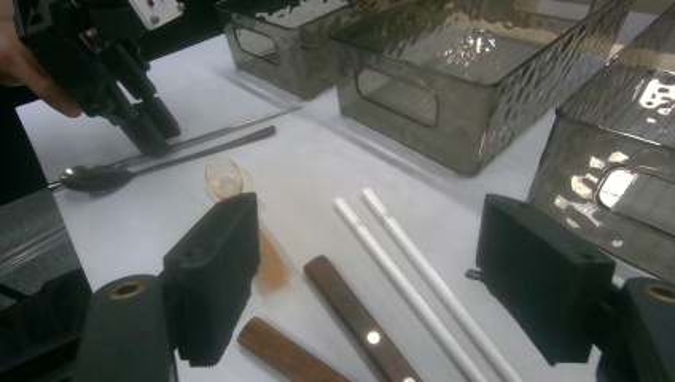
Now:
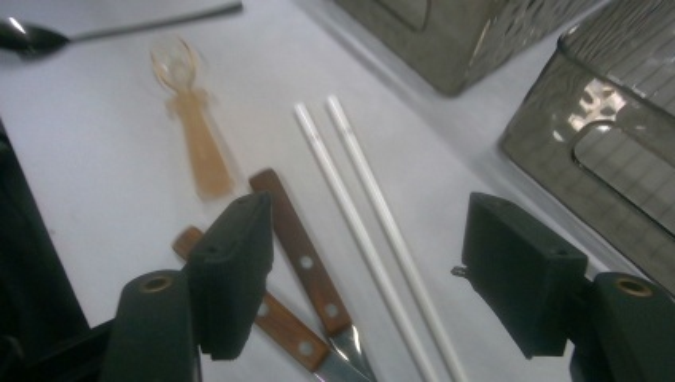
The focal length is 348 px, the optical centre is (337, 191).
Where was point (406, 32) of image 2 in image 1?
[421, 130]
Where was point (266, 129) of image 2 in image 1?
[312, 223]
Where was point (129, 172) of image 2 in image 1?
hidden
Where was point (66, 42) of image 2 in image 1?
[129, 174]
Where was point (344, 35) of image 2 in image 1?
[366, 141]
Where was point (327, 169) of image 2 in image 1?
[374, 251]
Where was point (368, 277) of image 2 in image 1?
[437, 349]
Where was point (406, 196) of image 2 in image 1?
[454, 266]
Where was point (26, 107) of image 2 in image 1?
[95, 230]
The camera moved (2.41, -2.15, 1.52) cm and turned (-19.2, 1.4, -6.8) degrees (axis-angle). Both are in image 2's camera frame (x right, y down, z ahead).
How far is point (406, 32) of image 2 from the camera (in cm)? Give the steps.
Match in image 1: (421, 130)
Lens distortion: small
Corrected for the turn = (421, 130) rotated by (19.2, -1.4, 6.8) degrees = (436, 10)
Disparity in x = 436 − 406 = 30 px
Pixels from centre = 436 − 337 = 99 px
Depth = (focal length × move right − pixels from centre × move ahead) / disparity = (348 × 2.41 − 99 × 1.52) / 30 = (838.68 − 150.48) / 30 = 688.2 / 30 = 22.9 cm
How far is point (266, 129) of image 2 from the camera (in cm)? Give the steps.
Match in image 1: (312, 223)
Lens distortion: small
Corrected for the turn = (312, 223) rotated by (19.2, -1.4, 6.8) degrees = (306, 101)
Disparity in x = 306 − 266 = 40 px
Pixels from centre = 306 − 337 = -31 px
Depth = (focal length × move right − pixels from centre × move ahead) / disparity = (348 × 2.41 − (-31) × 1.52) / 40 = (838.68 − (-47.12)) / 40 = 885.8 / 40 = 22.1 cm
